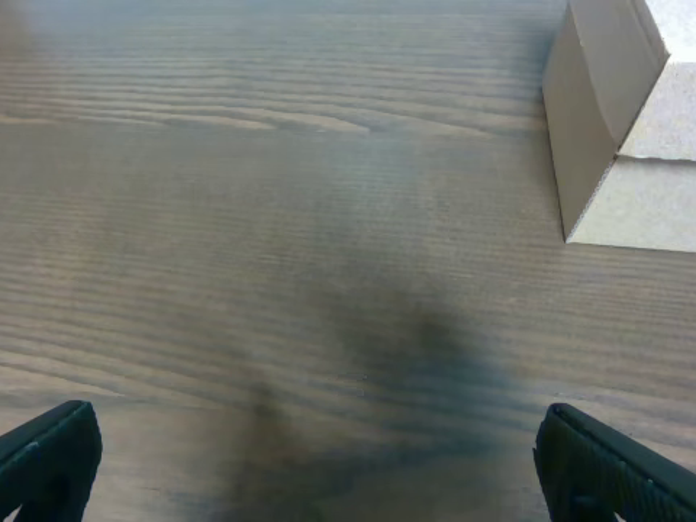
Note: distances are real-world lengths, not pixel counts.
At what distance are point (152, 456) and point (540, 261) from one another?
0.647ft

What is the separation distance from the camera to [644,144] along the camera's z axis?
18.3 centimetres

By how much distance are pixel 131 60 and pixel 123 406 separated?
0.28m

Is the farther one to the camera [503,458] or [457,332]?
[457,332]

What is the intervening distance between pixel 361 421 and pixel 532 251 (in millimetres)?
120

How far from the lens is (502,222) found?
251 millimetres

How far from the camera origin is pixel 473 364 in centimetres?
20.7

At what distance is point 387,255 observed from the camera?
24.1cm

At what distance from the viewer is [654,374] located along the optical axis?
203 mm

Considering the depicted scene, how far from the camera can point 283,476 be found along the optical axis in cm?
18.2

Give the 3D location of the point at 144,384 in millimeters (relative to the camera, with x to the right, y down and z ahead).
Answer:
(-91, 55, 204)

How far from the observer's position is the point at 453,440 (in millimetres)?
189

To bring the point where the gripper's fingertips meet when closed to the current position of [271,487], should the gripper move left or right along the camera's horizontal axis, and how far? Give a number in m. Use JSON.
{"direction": "left", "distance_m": 0.022}

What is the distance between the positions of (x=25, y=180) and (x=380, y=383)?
0.25 m

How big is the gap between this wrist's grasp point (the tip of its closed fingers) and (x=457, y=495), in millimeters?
110

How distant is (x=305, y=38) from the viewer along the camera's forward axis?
360mm

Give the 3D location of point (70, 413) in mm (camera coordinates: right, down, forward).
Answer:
(-53, 29, 86)

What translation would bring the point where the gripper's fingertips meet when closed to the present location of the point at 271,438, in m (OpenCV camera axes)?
(-0.023, 0.039, 0.095)

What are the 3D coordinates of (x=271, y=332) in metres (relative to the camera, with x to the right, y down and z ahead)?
(-0.036, 0.033, 0.218)

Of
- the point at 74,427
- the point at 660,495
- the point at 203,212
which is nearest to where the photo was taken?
the point at 660,495

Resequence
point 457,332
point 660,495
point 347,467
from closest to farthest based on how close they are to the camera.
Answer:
point 660,495, point 347,467, point 457,332

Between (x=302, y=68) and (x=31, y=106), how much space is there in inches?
7.87

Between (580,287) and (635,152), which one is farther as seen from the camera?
(580,287)

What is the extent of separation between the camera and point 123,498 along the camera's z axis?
6.99 inches

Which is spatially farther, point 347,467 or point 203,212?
point 203,212

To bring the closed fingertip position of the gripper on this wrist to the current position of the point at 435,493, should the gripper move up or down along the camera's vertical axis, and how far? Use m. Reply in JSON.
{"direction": "down", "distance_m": 0.053}

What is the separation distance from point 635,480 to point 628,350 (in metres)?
0.16
